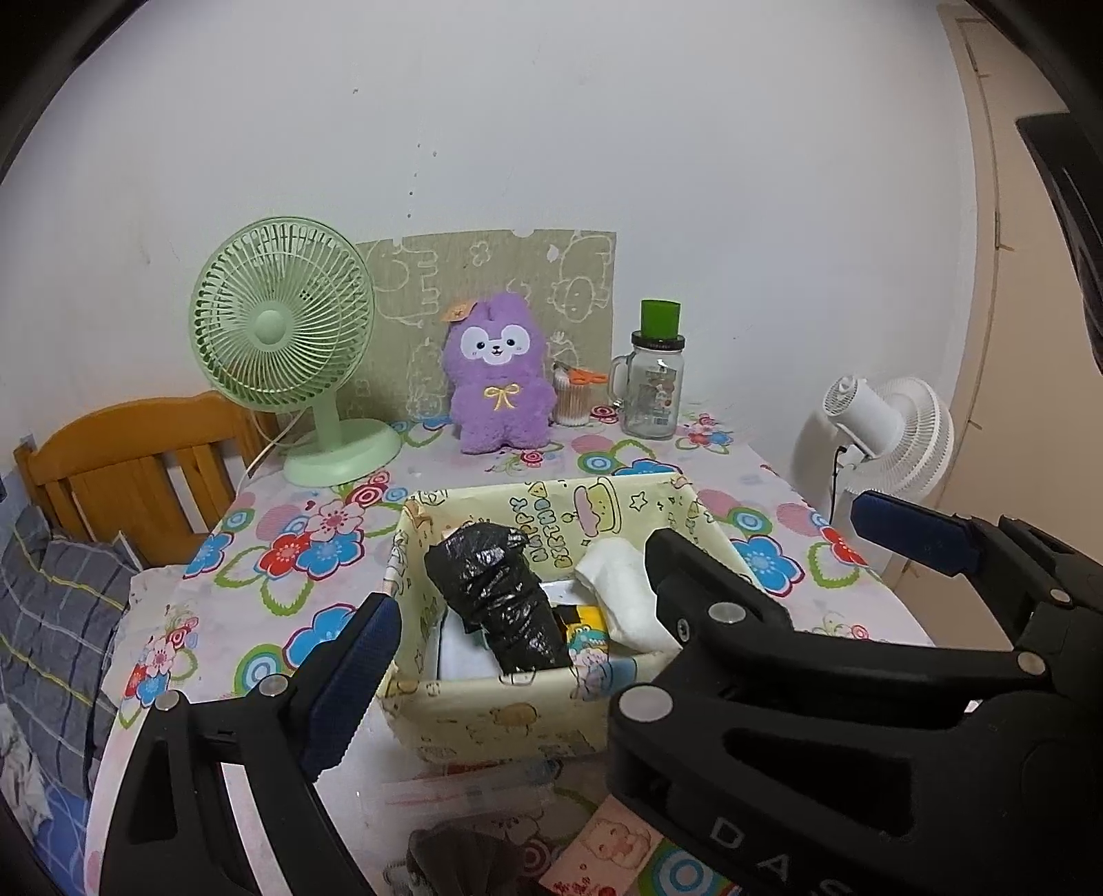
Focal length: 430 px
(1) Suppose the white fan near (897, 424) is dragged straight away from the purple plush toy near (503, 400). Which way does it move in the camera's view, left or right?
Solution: Right
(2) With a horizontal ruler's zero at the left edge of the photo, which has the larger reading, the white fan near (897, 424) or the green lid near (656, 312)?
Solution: The white fan
